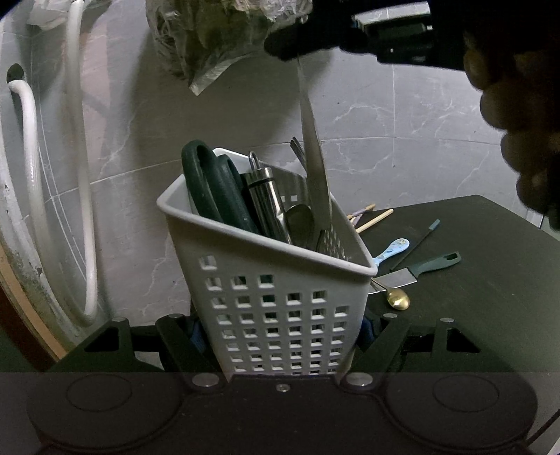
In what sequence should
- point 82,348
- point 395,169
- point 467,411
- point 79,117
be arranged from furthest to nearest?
point 395,169 > point 79,117 > point 82,348 > point 467,411

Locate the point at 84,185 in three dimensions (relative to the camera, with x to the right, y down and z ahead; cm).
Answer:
(-28.1, -7.5, 28.4)

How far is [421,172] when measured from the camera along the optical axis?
46.8 centimetres

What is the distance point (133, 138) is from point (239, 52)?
20.6cm

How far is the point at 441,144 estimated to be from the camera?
45.1 centimetres

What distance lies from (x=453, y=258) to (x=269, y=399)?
0.36m

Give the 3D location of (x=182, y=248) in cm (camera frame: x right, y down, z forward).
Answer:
(-3.3, 0.3, 8.2)

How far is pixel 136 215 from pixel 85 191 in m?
0.10

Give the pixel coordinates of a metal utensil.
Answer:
(315, 165)

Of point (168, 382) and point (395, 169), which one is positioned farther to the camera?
point (395, 169)

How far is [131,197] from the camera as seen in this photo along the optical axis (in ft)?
1.16

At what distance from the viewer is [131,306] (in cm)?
43.9

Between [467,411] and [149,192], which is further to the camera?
[149,192]

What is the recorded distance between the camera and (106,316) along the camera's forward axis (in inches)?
17.20

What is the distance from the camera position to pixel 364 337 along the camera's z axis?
0.10 meters

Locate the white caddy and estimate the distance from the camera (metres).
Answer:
(277, 301), 0.092 metres

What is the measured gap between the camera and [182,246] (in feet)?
0.27

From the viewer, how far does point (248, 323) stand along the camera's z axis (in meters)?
0.10

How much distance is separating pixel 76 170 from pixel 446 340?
468 millimetres
